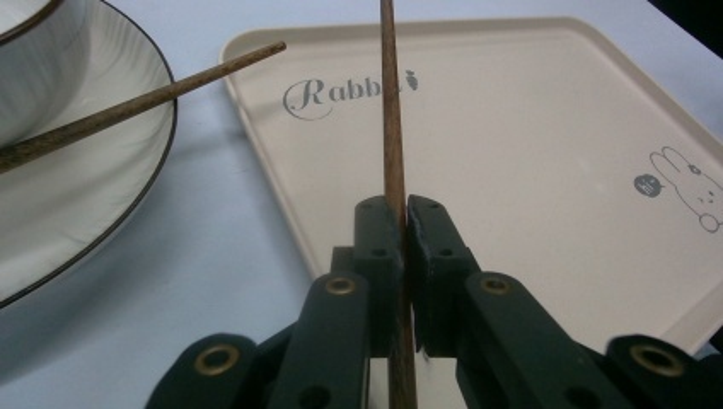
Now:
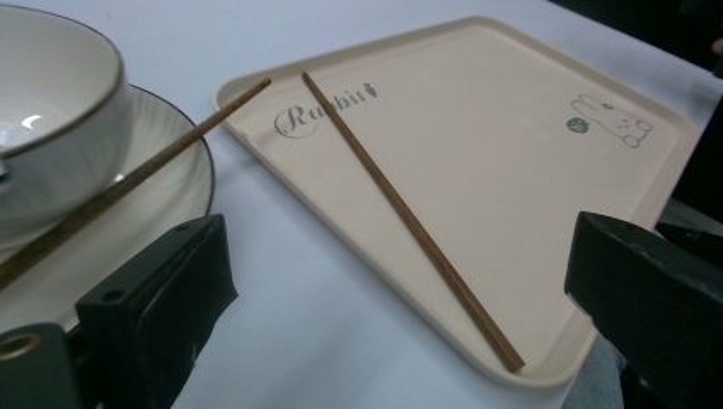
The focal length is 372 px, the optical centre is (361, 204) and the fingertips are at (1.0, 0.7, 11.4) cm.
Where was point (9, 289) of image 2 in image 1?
out of view
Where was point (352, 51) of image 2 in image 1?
[406, 28]
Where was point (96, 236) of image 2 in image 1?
[26, 182]
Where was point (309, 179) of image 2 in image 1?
[297, 174]
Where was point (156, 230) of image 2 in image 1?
[93, 195]
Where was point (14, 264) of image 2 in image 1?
out of view
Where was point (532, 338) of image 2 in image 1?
out of view
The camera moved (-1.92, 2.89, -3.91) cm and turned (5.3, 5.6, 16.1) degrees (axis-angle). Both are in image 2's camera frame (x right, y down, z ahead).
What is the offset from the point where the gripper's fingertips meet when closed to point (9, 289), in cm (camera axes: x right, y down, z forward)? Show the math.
Match in image 1: out of view, so can't triangulate
Depth by eye ≈ 14.7 cm
Right of the camera ≈ -14.1 cm
Down from the camera ≈ 3.4 cm
From the fingertips = (right, down, depth) - fingertips = (-14.1, 3.4, 14.7) - (1.0, 0.7, 11.4) = (-15.1, 2.7, 3.3) cm
Is that point where the fingertips would close? no
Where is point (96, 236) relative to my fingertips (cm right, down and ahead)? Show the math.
Match in image 1: (26, 182)
Lens distortion: small
Without the rotation = (26, 182) rotated by (-5.3, -5.6, -16.1) degrees = (-37, 325)
Shift in x = -37 - 96 = -133 px
Pixels from centre = -37 - 361 = -398 px
Depth = (focal length · move right - pixels from centre · move ahead) / shift = (372 · (-1.92) - (-398) · (-3.91)) / (-133) = (-714.24 - 1556.18) / (-133) = -2270.42 / (-133) = 17.1 cm
Right of the camera ≈ -12.4 cm
Down from the camera ≈ 1.5 cm
From the fingertips = (right, down, depth) - fingertips = (-12.4, 1.5, 17.1) - (1.0, 0.7, 11.4) = (-13.4, 0.8, 5.7) cm
Is that point where the fingertips would close? no
